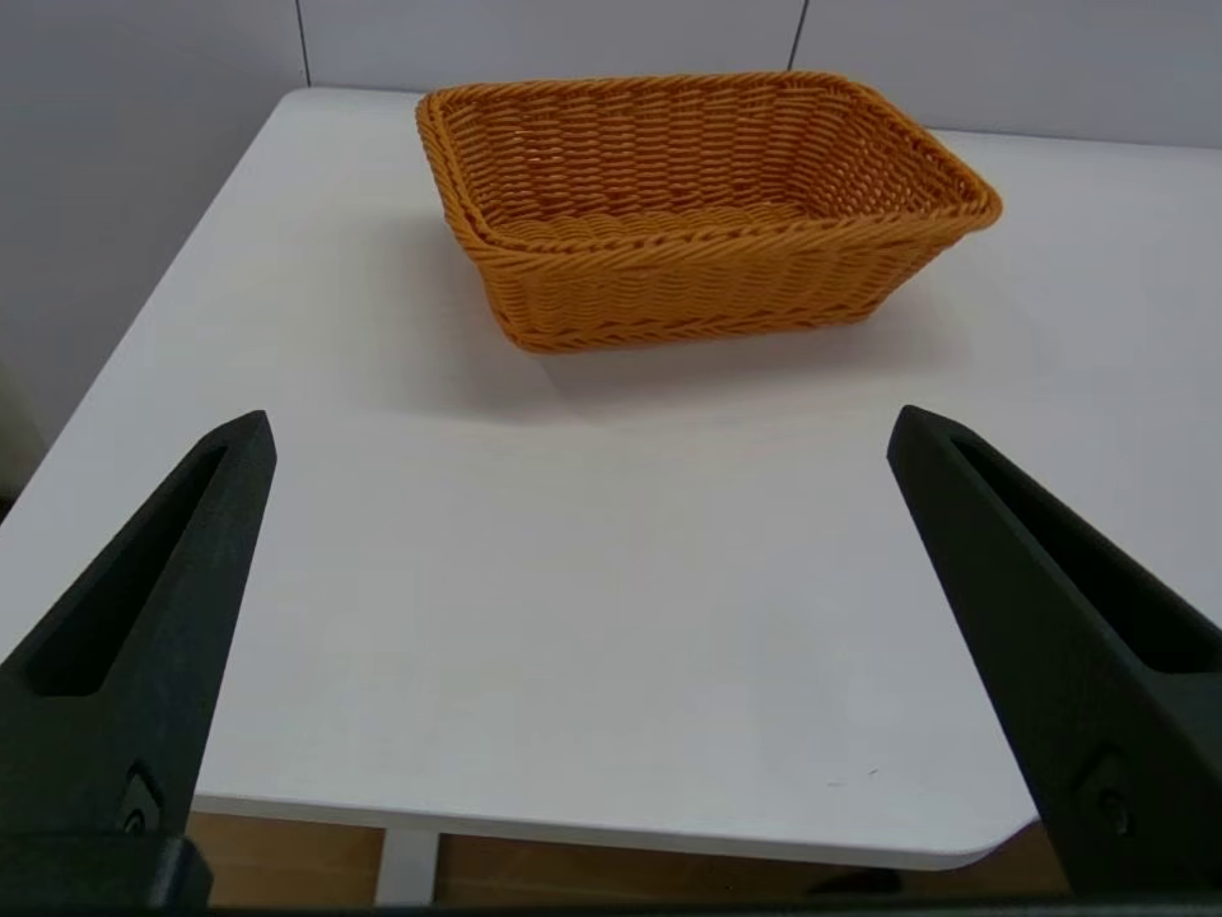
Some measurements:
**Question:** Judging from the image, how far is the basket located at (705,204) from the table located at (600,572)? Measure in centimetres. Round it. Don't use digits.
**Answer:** thirty-three centimetres

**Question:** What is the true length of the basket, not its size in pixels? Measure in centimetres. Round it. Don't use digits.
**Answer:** thirty centimetres

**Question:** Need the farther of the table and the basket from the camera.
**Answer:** the basket

